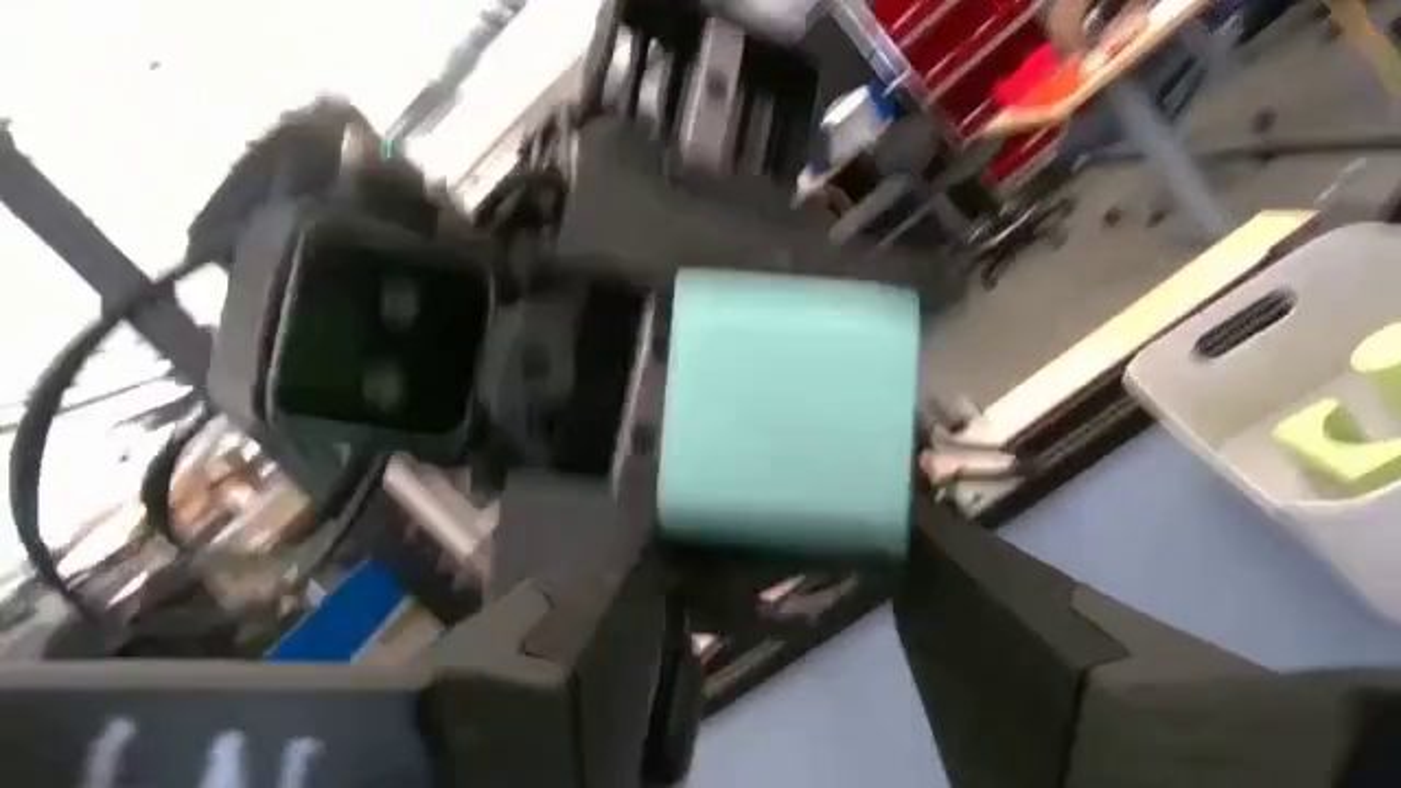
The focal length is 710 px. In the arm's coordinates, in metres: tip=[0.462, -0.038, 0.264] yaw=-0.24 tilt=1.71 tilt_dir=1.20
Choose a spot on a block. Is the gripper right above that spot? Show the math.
Block: at (795, 346)
Spot straight below the gripper: below the image
Error right in the image ≈ 0.019 m
Error up in the image ≈ -0.013 m (measured in the arm's xy plane; from this camera angle, the point appears above the landing spot)
Image right, in the arm's axes = (cos(yaw), sin(yaw)) = (cos(-0.24), sin(-0.24)) = (0.971, -0.238)
Image up, in the arm's axes = (-sin(yaw), cos(yaw)) = (0.238, 0.971)
Move = error right · image right + error up · image up = 0.019 · (0.971, -0.238) + (-0.013) · (0.238, 0.971) = (0.015, -0.017) m
Target = tip + move = (0.462, -0.038) + (0.015, -0.017) = (0.477, -0.055) m
Distance to move = √(0.015² + (-0.017)²) = 0.023 m
Lined up (within 0.02 m)? 0.023 ≥ 0.02, so no
